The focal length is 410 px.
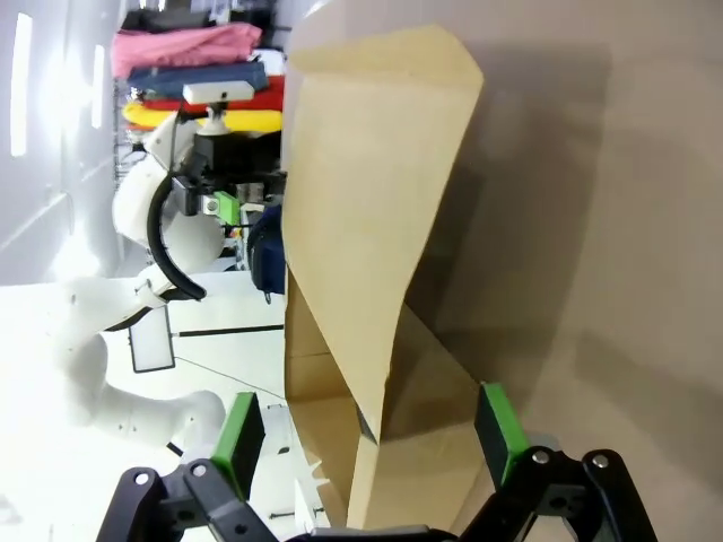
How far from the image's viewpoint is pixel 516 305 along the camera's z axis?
0.220 m

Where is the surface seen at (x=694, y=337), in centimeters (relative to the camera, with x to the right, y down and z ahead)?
(12.6, 2.2, 11.8)

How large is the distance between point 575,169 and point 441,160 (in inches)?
2.90

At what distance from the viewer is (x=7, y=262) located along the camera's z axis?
2.108 m

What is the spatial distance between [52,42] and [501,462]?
4.210m

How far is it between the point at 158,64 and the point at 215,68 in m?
0.267

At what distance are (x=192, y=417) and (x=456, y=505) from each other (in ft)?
2.559

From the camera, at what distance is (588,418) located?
0.558ft

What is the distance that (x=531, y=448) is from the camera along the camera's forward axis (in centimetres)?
9.9

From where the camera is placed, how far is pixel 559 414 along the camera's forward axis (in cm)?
18.8

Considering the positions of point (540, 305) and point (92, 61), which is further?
point (92, 61)

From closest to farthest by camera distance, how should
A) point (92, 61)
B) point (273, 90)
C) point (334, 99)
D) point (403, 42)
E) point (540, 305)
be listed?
point (403, 42) → point (540, 305) → point (334, 99) → point (273, 90) → point (92, 61)

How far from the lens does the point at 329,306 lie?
10.69 inches

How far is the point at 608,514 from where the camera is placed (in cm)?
7.1

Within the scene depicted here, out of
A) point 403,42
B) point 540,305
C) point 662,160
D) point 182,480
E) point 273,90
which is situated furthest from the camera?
point 273,90

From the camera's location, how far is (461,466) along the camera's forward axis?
24.3 cm

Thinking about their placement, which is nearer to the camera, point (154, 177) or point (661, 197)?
point (661, 197)

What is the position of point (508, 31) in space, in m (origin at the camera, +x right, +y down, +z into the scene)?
(0.085, -0.144, 0.196)

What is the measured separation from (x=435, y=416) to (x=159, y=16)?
77.29 inches

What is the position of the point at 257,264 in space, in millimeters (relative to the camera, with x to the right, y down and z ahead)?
(-149, -21, 564)

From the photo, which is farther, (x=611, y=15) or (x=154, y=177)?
(x=154, y=177)

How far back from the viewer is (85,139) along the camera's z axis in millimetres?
3690

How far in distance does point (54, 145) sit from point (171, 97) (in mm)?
2516
